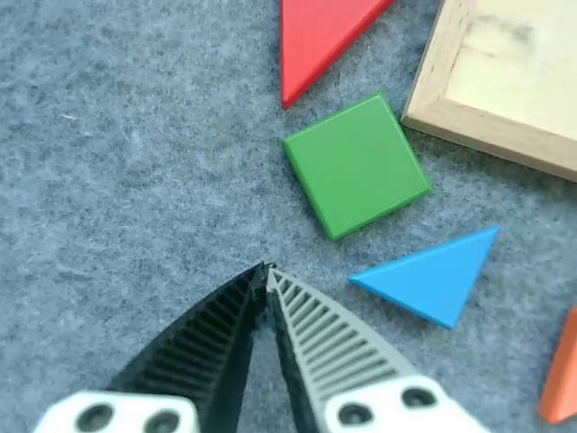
### is the green square over 7 cm wide
(1) Yes (2) No
2

### From where this photo was taken, how far away is the light blue triangle?
(1) 12.3 cm (2) 17.5 cm (3) 8.6 cm (4) 24.9 cm
1

### Give me the depth of the green square.
(1) 51.7 cm (2) 32.3 cm (3) 20.1 cm (4) 12.5 cm
4

